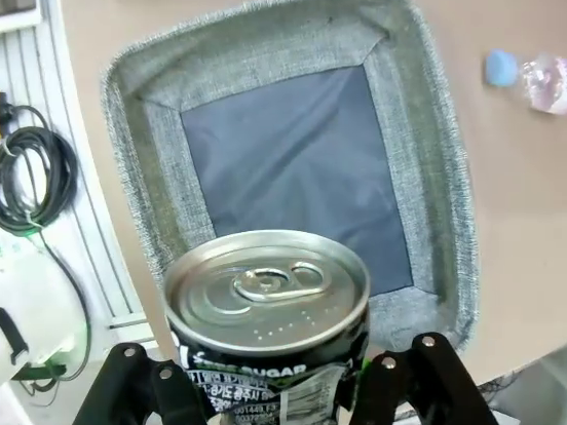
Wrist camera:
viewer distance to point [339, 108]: 297 mm
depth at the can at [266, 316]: 97 mm
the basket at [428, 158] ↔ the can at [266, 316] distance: 242 mm
